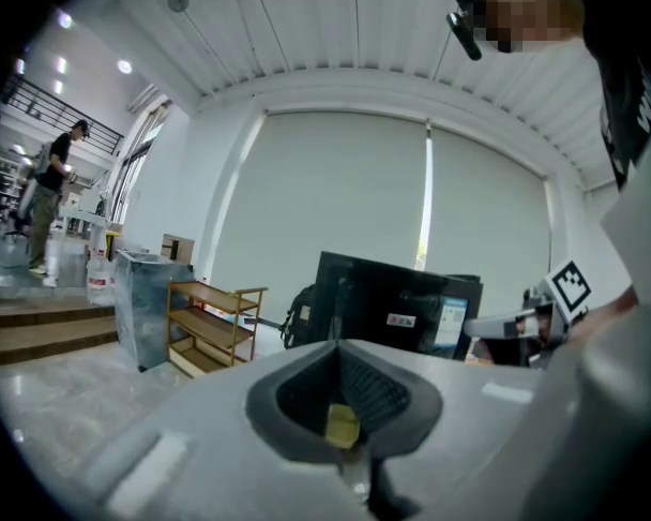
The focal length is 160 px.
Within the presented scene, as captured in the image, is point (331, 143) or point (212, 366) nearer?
point (212, 366)

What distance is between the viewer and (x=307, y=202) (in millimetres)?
1374

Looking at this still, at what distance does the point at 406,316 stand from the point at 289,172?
1572mm

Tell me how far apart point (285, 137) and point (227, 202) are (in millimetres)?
921

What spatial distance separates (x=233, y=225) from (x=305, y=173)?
0.86 metres

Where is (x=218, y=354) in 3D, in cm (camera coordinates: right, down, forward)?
(-97.1, 84.7, 119.5)

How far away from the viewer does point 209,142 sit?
140.6 cm

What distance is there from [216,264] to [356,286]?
1618 mm

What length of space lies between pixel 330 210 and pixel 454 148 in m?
1.47

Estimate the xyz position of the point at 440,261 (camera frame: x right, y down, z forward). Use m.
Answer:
(0.937, 0.003, 1.148)

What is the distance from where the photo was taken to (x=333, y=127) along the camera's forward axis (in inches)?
55.66

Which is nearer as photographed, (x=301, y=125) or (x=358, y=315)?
(x=358, y=315)

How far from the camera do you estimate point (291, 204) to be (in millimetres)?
1393

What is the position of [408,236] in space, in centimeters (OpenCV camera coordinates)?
(67.5, -19.8, 121.9)

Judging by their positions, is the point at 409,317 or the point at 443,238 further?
the point at 443,238

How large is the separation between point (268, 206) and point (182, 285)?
999 millimetres

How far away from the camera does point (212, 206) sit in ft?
4.32

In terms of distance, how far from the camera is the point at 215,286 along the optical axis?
144.2 centimetres

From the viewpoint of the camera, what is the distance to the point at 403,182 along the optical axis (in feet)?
4.12

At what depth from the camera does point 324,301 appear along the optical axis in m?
0.33

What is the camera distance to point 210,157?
1.37 metres

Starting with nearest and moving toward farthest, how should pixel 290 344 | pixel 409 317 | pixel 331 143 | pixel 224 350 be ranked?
pixel 409 317
pixel 290 344
pixel 224 350
pixel 331 143

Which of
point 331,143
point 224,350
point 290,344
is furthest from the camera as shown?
point 331,143
